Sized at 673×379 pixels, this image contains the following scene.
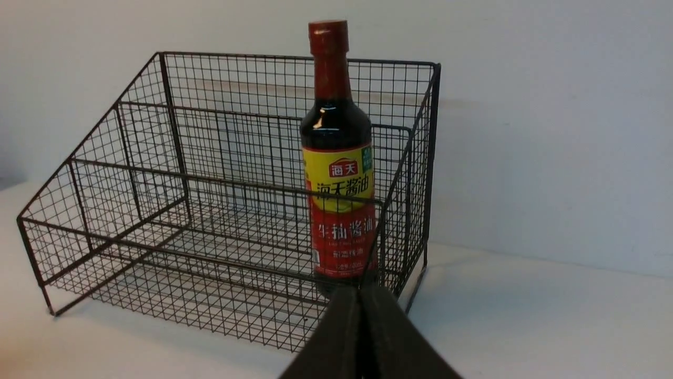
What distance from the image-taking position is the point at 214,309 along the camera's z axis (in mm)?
538

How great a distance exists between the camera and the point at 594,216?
0.54m

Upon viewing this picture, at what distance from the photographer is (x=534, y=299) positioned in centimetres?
51.9

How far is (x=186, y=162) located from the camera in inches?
27.92

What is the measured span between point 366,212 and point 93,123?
22.82 inches

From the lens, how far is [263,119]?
633mm

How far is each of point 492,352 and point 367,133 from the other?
0.782 ft

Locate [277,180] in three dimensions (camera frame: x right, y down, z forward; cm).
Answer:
(-9.6, -2.4, 66.0)

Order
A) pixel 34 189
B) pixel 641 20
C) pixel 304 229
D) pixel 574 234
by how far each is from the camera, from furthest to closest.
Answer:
pixel 34 189 > pixel 304 229 > pixel 574 234 > pixel 641 20

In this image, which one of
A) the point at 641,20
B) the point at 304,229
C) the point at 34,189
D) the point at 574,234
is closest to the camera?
the point at 641,20

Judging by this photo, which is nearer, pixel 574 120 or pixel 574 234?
pixel 574 120

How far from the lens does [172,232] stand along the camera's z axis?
0.69 metres

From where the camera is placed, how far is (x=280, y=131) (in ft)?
2.06

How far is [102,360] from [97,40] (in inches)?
18.60

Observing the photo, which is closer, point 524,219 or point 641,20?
point 641,20

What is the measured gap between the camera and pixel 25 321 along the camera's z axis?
1.769ft

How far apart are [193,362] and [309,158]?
0.24 metres

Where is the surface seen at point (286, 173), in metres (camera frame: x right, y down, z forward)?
(-0.082, -0.033, 0.649)

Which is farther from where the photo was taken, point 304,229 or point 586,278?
point 304,229

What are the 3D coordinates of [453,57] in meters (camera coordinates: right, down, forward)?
(0.118, -0.155, 0.526)

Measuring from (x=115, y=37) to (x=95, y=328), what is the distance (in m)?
0.41

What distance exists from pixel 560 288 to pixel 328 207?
0.30 meters

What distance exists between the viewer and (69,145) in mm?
830
